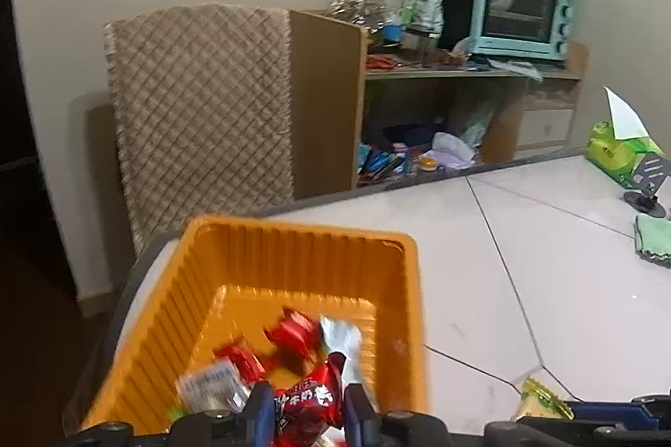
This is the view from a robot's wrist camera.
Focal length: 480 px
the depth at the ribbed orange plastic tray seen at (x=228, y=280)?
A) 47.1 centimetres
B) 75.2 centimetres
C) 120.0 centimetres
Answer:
A) 47.1 centimetres
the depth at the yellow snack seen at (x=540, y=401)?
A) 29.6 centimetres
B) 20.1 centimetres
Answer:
B) 20.1 centimetres
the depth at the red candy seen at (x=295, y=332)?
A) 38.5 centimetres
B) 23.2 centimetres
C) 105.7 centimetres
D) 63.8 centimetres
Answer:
A) 38.5 centimetres
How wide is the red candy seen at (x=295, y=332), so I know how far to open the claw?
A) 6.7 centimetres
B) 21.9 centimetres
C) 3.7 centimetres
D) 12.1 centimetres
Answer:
C) 3.7 centimetres
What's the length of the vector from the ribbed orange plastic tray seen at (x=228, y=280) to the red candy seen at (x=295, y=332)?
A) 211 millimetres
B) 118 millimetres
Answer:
B) 118 millimetres
